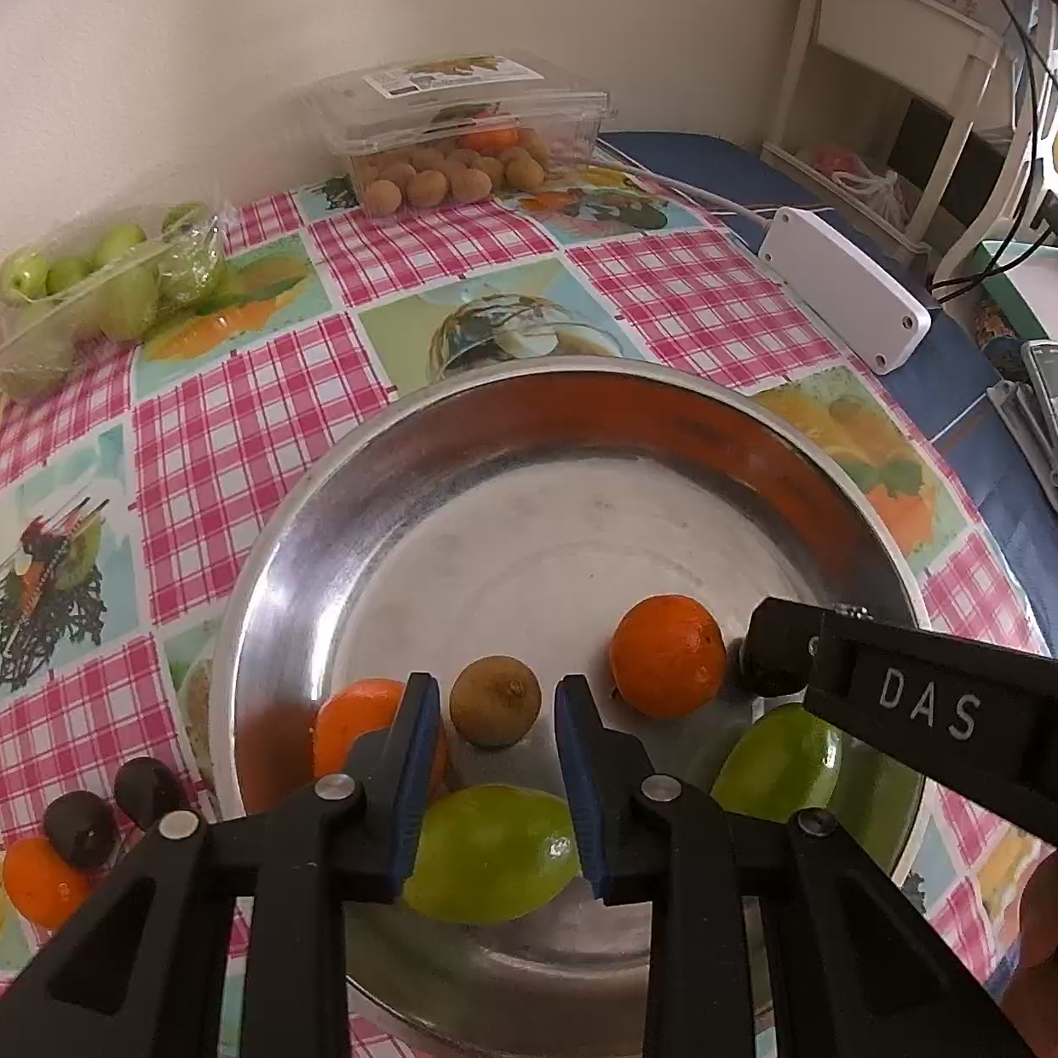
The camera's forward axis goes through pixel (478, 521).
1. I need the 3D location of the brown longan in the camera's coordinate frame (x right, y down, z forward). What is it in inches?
(0.1, 1.7, 5.6)
